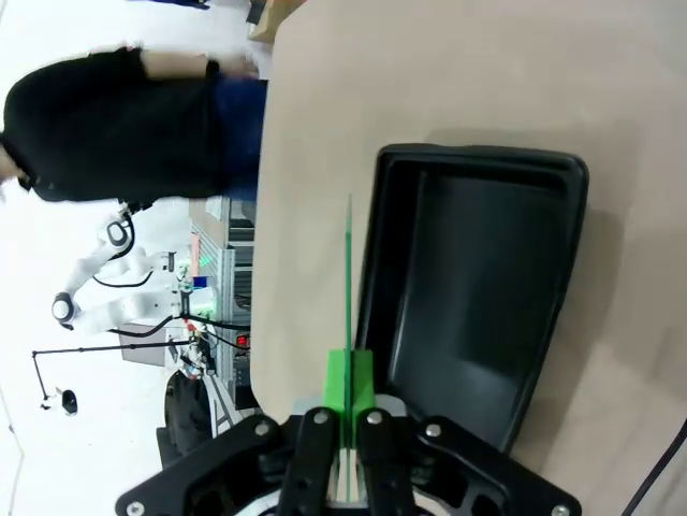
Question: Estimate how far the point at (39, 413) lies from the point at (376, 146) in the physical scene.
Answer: Measured in 3D, the distance from the point at (376, 146) to the point at (39, 413) is 128.9 in.

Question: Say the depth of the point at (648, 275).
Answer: By my estimate, the point at (648, 275) is 4.8 in from the camera.

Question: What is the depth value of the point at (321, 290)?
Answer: The point at (321, 290) appears at a camera distance of 15.0 in.

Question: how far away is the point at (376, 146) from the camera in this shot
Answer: The point at (376, 146) lies at roughly 11.5 in from the camera.

